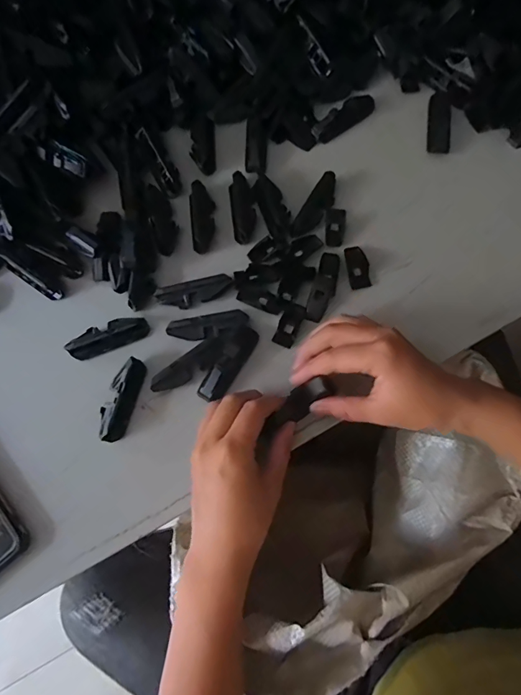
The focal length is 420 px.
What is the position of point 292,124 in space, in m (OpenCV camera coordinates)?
(0.033, -0.227, 0.424)

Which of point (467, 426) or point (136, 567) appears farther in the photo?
point (136, 567)

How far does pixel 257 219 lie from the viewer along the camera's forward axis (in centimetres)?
40.8

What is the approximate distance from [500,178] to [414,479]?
342mm

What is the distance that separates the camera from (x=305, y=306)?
380 mm

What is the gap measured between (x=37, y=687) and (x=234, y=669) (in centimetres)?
133.4

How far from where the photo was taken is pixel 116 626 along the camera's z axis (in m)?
0.44

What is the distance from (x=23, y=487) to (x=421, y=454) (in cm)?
42.5

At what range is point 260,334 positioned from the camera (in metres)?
0.38

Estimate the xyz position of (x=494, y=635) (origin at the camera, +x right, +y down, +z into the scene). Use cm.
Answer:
(21.3, 26.2, 37.9)

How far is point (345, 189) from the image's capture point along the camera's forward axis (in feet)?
1.36

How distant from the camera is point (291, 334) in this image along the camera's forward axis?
0.38 m

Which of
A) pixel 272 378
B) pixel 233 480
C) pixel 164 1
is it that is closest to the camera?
pixel 233 480

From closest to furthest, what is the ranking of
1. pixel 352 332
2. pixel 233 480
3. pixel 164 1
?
pixel 233 480 < pixel 352 332 < pixel 164 1

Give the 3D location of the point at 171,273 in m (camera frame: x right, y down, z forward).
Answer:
(-0.085, -0.070, 0.398)

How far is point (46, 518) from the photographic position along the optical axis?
342 mm

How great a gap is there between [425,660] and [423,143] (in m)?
0.48

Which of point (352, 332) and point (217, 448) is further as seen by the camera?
point (352, 332)

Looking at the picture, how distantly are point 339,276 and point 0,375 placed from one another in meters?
0.32

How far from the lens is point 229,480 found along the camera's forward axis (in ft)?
0.93

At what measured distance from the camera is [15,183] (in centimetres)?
39.6

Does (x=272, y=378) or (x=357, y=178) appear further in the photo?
(x=357, y=178)

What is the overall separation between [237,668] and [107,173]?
44.2 cm
